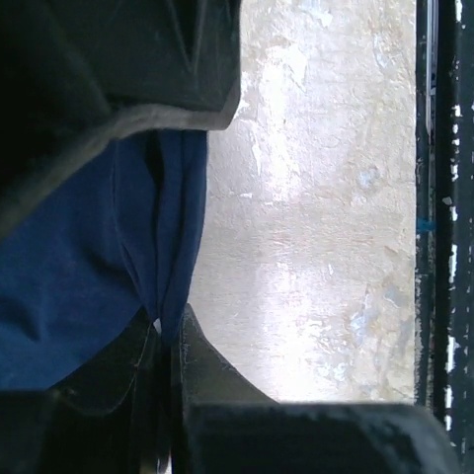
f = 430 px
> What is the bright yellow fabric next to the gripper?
The fabric is dark blue, not yellow.
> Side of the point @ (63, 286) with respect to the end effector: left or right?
left
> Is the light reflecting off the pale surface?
Yes, there are bright, glossy reflections.
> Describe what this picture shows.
A close-up view shows dark gripper parts at a piece of dark blue fabric, above a pale, worn, shiny surface with a dark, chipped edge on the right.
